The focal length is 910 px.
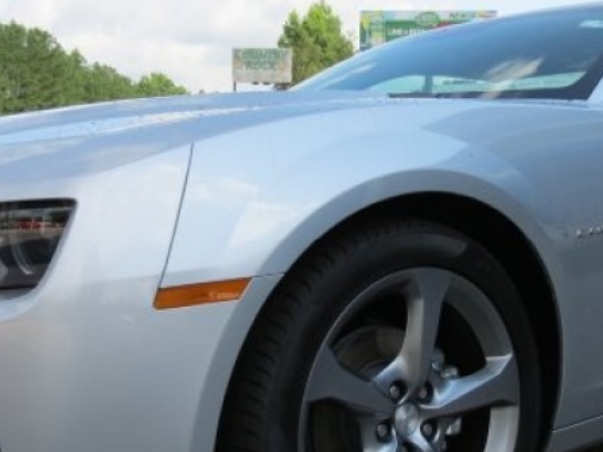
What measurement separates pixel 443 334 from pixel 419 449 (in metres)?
0.27

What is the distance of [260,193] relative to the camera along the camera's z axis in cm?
156

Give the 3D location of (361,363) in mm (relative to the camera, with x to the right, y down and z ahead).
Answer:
(123, 280, 1833)

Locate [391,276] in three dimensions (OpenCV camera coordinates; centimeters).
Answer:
(17, 10, 170)

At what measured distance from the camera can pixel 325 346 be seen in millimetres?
1611

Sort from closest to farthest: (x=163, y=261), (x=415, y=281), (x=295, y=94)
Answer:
1. (x=163, y=261)
2. (x=415, y=281)
3. (x=295, y=94)

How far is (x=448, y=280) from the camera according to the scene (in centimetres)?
178

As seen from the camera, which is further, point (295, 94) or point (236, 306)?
point (295, 94)

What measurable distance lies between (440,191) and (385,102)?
0.85ft

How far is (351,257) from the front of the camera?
1.63 meters

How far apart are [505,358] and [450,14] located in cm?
4536

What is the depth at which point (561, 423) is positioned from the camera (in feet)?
6.61

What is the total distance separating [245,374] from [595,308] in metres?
0.88

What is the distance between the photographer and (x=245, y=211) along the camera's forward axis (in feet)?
5.05

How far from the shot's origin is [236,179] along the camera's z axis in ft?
5.11

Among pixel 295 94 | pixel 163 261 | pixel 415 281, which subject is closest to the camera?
pixel 163 261

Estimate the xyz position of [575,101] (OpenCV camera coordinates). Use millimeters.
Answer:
(676, -306, 2200)

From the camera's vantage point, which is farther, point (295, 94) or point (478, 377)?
point (295, 94)

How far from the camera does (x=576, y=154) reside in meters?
2.01

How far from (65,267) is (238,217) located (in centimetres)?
29

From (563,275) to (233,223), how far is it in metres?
0.80

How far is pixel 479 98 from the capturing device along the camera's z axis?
2.35 metres
